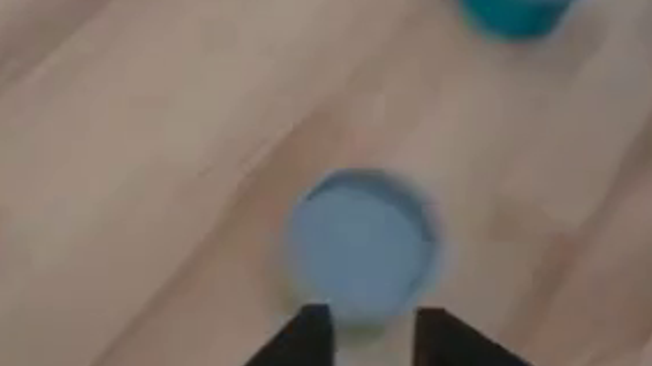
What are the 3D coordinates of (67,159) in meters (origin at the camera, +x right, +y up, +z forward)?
(-0.112, 0.010, 0.323)

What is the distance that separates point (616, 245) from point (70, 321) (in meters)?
0.25

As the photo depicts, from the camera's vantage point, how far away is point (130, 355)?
0.29 m

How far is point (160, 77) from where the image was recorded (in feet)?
1.14

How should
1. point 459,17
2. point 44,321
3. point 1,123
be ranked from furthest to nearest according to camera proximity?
point 459,17, point 1,123, point 44,321

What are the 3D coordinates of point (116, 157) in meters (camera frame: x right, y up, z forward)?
(-0.092, 0.011, 0.327)

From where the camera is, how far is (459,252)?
338mm

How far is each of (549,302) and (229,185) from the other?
0.15 metres

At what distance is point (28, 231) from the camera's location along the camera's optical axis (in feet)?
1.00

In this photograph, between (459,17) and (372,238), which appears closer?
(372,238)

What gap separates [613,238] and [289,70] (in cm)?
17.5

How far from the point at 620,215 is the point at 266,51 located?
0.19 metres

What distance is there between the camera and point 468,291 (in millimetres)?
331

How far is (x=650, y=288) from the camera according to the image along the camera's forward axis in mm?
349

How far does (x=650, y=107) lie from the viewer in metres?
0.40

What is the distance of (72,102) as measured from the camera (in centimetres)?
33.5

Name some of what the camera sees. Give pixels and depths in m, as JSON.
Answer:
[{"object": "yellow-green can", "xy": [360, 245], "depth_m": 0.302}]

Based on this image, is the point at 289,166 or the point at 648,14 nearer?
the point at 289,166
